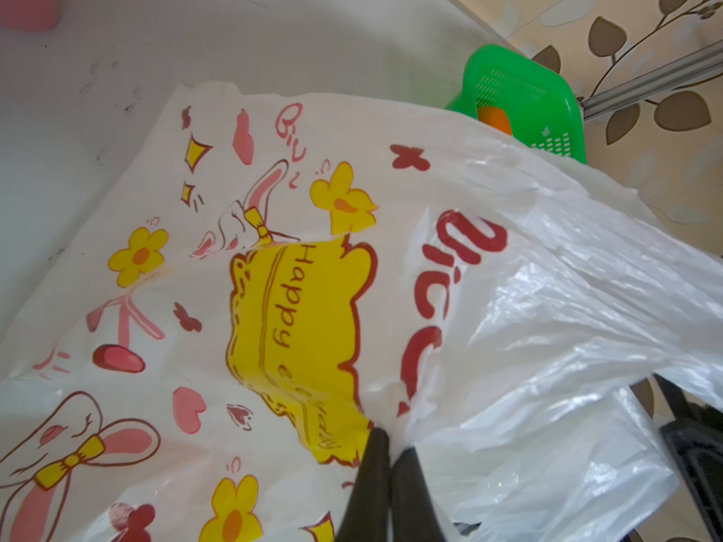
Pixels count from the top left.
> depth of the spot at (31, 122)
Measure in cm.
approximately 22.7 centimetres
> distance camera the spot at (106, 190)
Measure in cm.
approximately 24.4 centimetres
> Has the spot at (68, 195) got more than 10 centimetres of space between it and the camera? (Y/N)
Y
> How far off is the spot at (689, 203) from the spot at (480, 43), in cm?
approximately 50.2 centimetres
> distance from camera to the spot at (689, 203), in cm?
approximately 53.4 centimetres
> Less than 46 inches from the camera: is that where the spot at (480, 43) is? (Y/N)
Y
